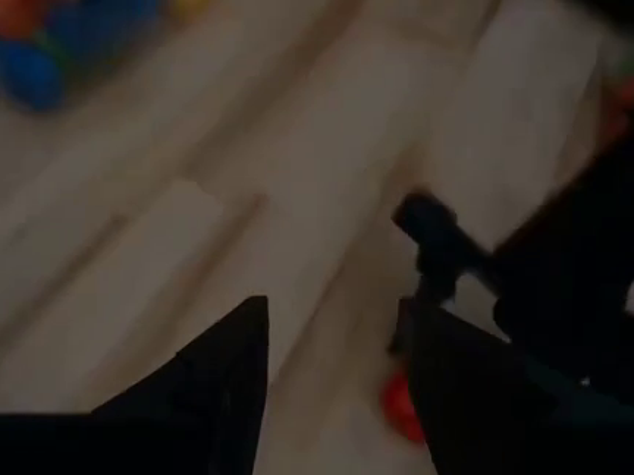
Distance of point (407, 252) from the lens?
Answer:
393 mm
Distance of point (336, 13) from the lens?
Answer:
494 mm
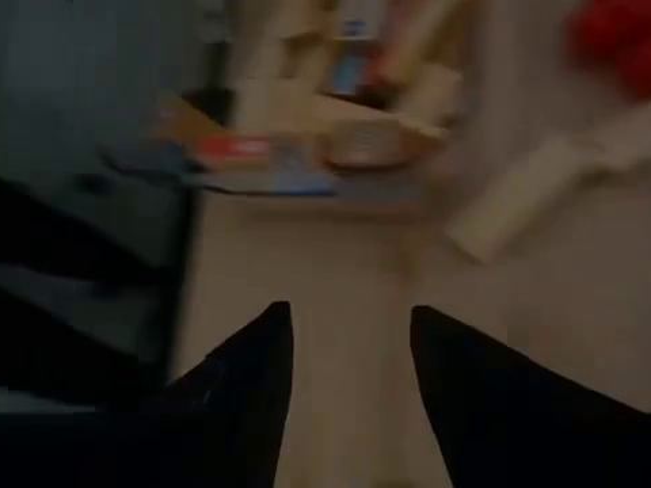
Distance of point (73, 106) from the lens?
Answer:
1548 mm
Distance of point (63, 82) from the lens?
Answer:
1601 mm
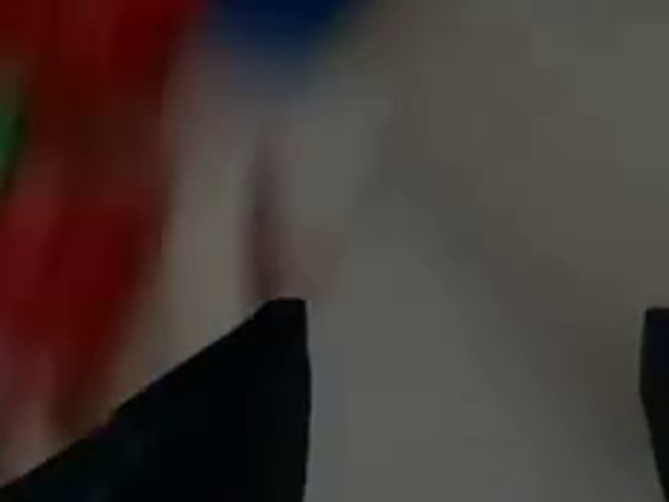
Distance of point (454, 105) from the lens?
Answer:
269 mm
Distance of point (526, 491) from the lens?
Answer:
252 mm
